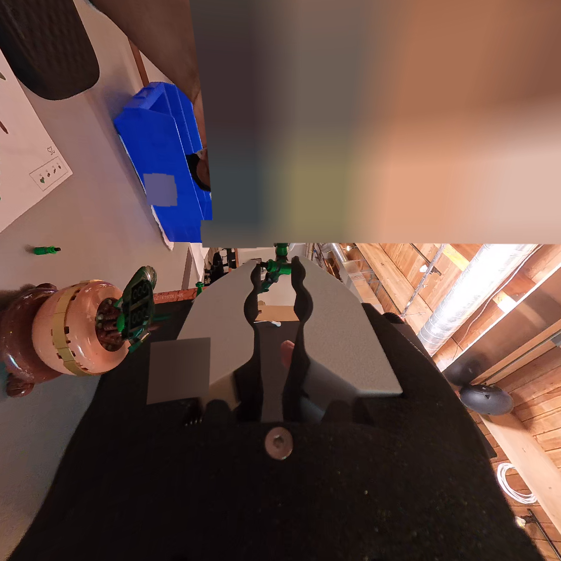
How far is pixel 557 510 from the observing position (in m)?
2.002

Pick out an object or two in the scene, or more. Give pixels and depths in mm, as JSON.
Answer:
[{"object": "grey tabletop", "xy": [91, 230], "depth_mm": 310}]

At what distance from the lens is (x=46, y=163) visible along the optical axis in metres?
0.250

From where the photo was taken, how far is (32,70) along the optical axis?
0.232m

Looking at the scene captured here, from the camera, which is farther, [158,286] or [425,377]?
[158,286]

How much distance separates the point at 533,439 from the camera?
2.391 meters

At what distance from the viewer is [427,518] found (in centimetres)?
4.0

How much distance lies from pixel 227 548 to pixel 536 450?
3.786 metres

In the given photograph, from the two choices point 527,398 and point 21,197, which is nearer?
point 21,197

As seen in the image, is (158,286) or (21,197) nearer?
(21,197)

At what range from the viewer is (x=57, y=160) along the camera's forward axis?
26.6 cm

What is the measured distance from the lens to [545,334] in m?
1.791

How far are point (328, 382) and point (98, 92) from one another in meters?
0.531

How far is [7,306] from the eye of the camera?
17.6 cm

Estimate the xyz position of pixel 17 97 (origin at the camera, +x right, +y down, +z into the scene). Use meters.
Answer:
(-0.252, -0.176, 0.226)

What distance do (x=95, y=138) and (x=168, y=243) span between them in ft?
0.846

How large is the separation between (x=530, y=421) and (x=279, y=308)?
346.7cm

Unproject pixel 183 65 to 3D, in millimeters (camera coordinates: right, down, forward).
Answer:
(-77, -170, 186)
